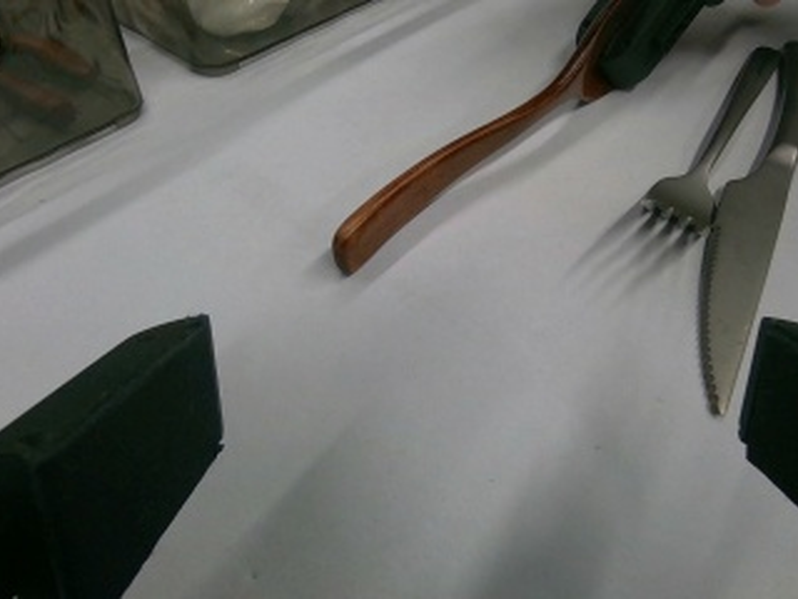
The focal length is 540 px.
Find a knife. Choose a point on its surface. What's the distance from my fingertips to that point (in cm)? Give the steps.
Where the fingertips would meet: at (477, 335), depth ≈ 11.4 cm
Knife: at (741, 240), depth ≈ 17.7 cm
Forward = object depth - fingertip depth = 17.7 - 11.4 = 6.3 cm
Right of the fingertips ≈ 9.3 cm
Down from the fingertips ≈ -2.7 cm
Total distance = √(forward² + right² + down²) = √(6.3² + 9.3² + (-2.7)²) = 11.6 cm
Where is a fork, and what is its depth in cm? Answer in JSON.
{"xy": [679, 198], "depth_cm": 18.7}
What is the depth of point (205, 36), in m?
0.193
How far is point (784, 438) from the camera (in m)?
0.074
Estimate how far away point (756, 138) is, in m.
0.220
